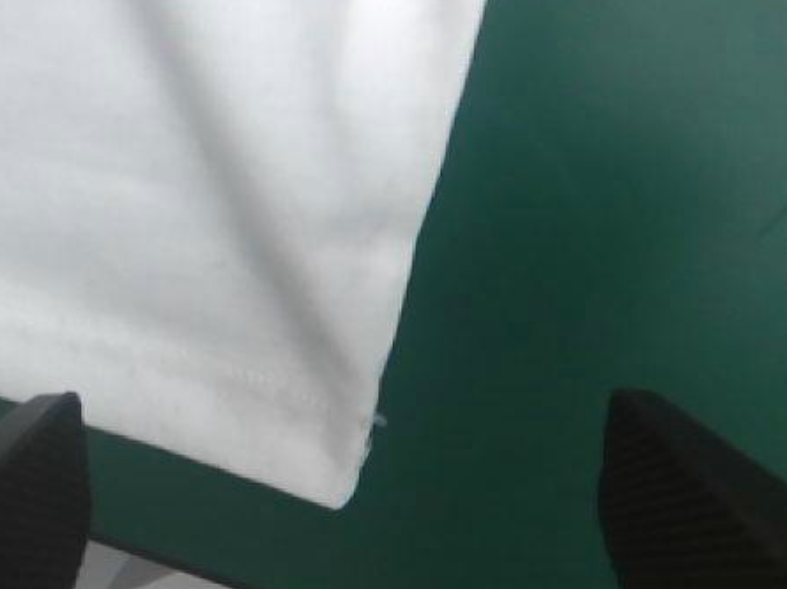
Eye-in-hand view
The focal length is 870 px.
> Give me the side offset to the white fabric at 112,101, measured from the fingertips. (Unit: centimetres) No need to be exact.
4 to the left
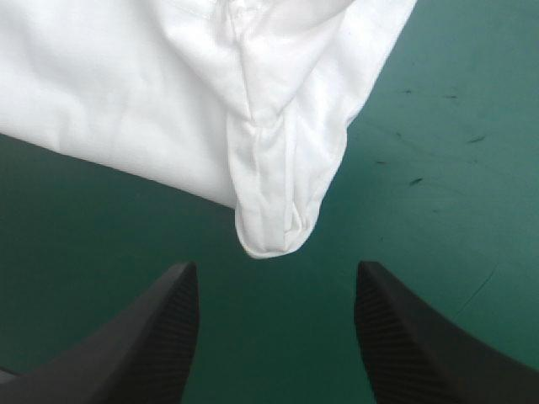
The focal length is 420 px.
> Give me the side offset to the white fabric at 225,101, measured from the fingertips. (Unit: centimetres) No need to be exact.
2 to the left
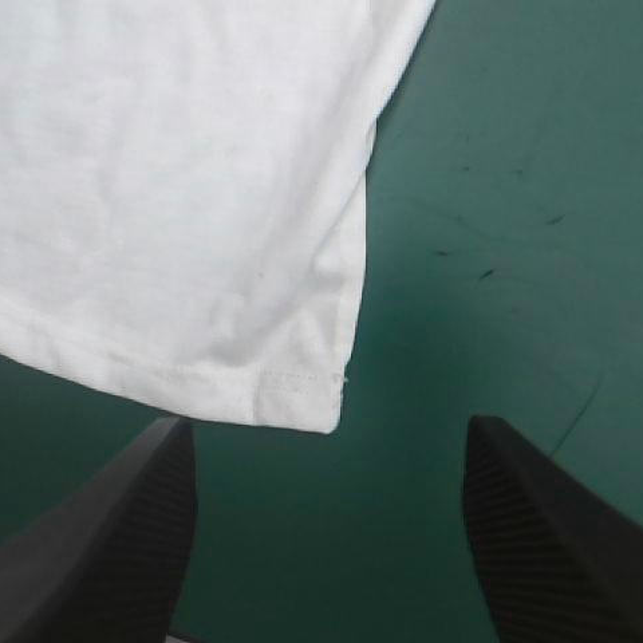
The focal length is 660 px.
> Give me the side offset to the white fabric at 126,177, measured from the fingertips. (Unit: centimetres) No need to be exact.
8 to the left
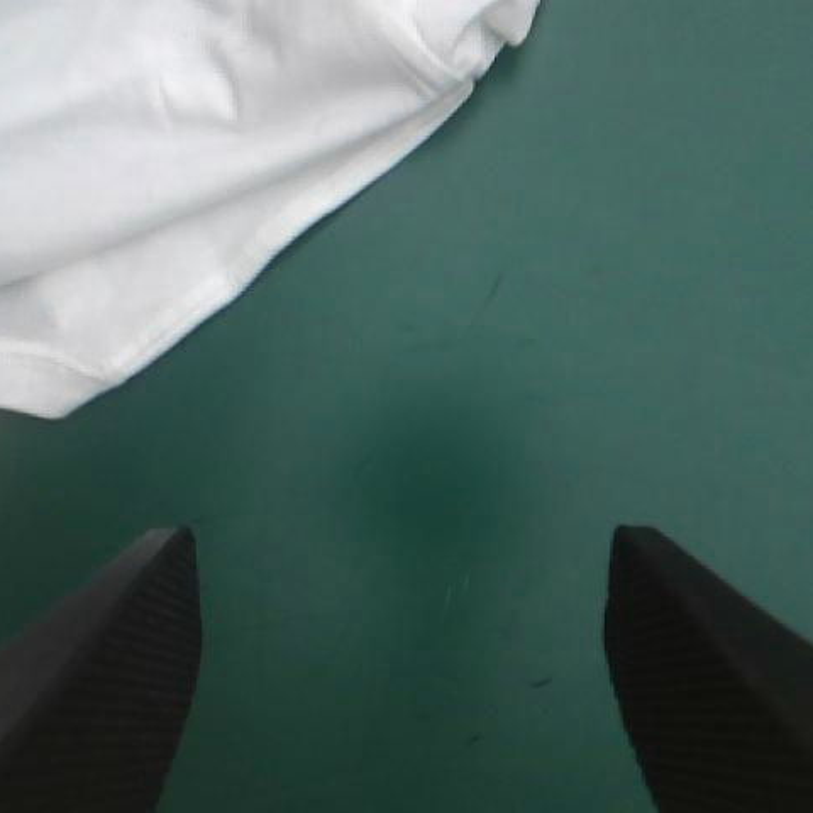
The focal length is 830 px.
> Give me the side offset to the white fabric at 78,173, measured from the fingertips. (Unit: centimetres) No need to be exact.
11 to the left
